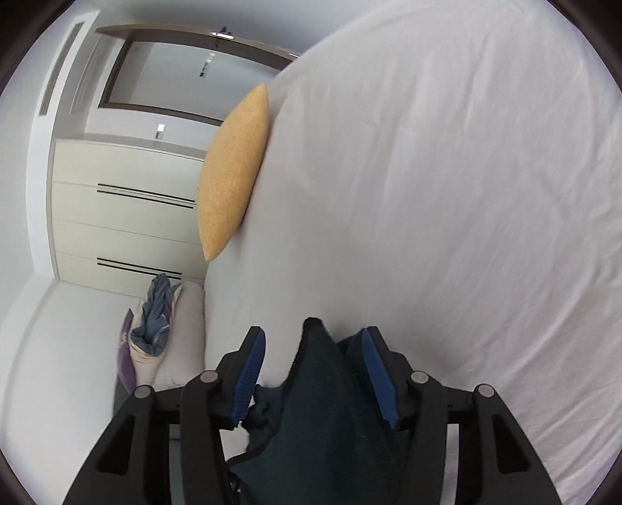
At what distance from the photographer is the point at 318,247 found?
0.769 feet

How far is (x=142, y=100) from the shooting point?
1971 millimetres

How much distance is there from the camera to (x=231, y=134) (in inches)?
19.24

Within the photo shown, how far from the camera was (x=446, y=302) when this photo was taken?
0.349 feet

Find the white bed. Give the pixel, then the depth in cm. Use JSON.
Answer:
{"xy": [447, 202], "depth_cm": 11.3}

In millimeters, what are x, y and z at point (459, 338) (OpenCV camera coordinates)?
(72, 35, 96)

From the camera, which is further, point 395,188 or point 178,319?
point 178,319

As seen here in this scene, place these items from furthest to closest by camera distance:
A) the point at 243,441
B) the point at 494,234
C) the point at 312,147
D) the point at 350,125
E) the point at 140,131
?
the point at 140,131 > the point at 243,441 > the point at 312,147 > the point at 350,125 > the point at 494,234

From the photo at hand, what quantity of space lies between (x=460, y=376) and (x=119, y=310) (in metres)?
2.942

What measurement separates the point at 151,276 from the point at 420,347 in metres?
2.778

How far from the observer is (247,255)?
487mm

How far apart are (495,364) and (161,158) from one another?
2.451 m

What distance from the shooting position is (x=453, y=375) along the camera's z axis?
0.093 m

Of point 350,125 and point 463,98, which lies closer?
point 463,98

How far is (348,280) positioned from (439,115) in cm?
14.1

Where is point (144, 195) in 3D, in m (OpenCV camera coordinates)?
(-1.617, -0.697, 1.804)

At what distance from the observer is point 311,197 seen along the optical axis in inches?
10.51

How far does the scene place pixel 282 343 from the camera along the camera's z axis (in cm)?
28.9
